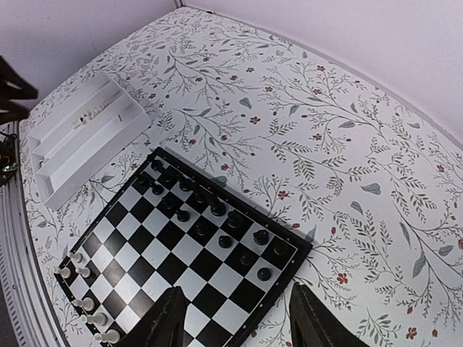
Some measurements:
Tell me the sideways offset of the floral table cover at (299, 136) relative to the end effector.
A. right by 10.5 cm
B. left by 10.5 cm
A
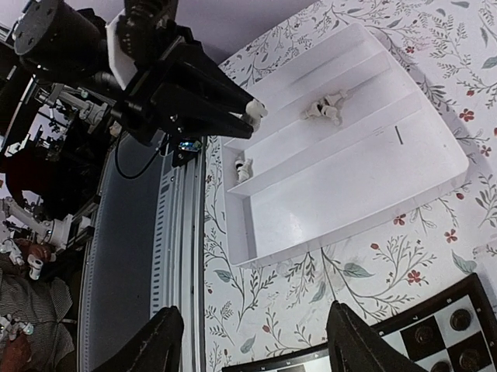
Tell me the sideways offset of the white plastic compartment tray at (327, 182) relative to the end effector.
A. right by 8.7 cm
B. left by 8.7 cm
A
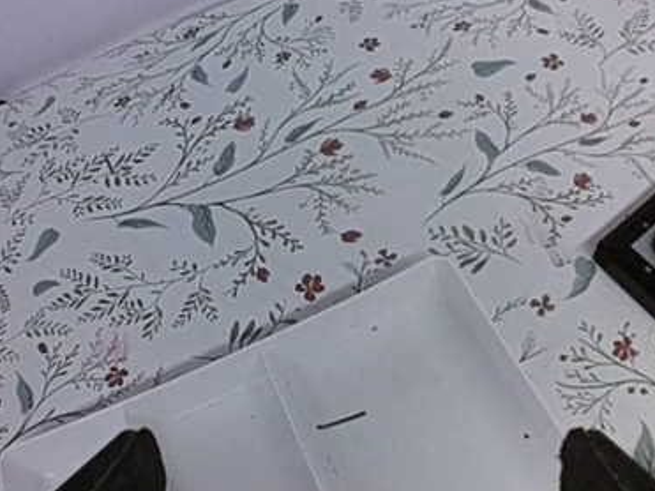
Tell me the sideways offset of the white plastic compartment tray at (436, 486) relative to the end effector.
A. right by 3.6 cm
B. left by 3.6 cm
A
